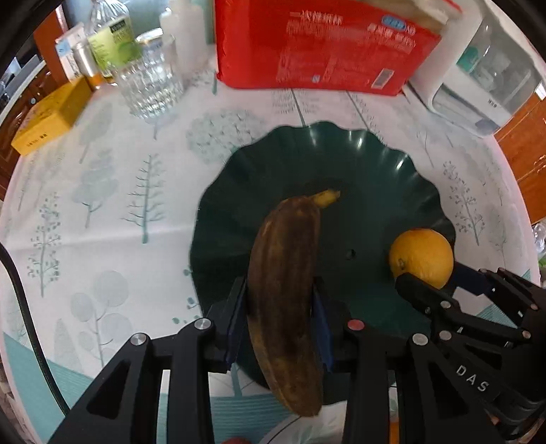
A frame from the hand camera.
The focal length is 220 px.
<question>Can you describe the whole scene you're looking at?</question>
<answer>My black gripper is reaching over a table with a pale, plant-patterned covering, where a dark green scalloped plate sits with a brown banana over it. A round yellowish item is by the plate's right side, and a red box, a clear glass and other household items stand towards the back.</answer>
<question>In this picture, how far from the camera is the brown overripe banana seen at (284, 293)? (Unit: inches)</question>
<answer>about 3.8 in</answer>
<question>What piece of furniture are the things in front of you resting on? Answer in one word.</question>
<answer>Table</answer>
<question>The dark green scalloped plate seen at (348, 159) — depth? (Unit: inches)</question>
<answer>about 7.8 in</answer>
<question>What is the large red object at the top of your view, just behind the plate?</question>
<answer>It is a red box with a barcode on its side.</answer>
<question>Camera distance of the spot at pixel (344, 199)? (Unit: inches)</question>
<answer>about 7.4 in</answer>
